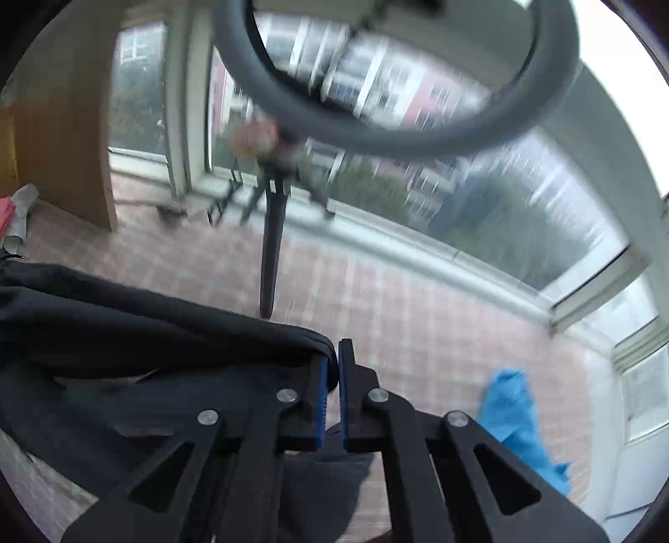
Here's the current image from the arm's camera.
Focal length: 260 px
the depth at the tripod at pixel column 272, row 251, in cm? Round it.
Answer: ~26 cm
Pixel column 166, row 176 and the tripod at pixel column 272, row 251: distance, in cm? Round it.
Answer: ~34 cm
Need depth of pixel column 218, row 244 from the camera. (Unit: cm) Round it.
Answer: ~35 cm
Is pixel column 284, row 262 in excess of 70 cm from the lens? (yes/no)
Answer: no
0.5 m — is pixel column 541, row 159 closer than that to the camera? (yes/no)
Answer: yes
